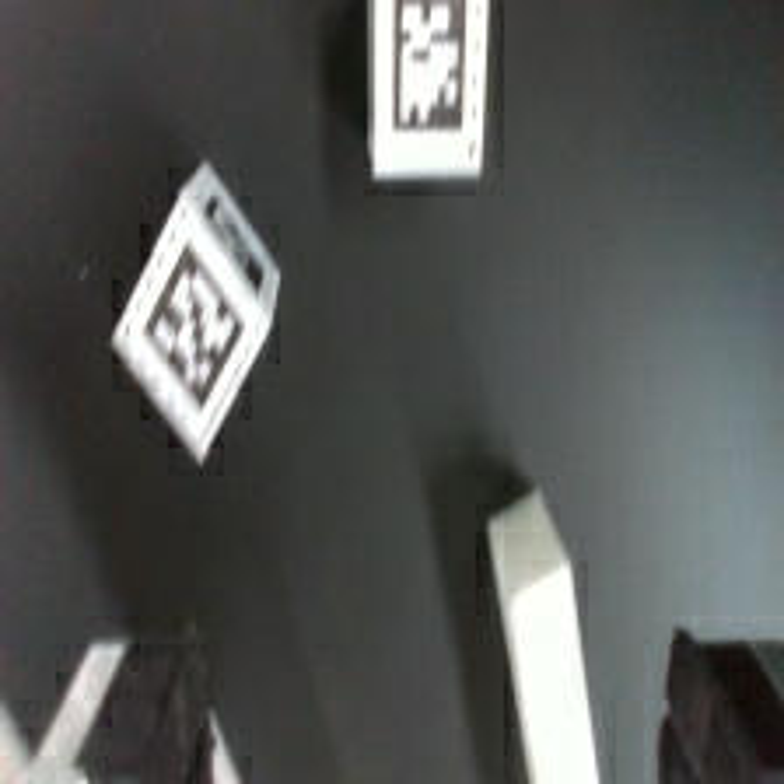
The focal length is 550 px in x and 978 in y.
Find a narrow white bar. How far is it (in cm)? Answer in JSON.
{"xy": [533, 582], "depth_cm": 18.6}
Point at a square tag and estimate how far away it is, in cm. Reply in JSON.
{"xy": [201, 313], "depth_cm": 15.6}
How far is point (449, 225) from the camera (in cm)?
19.1
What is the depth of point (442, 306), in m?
0.196
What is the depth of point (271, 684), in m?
0.216
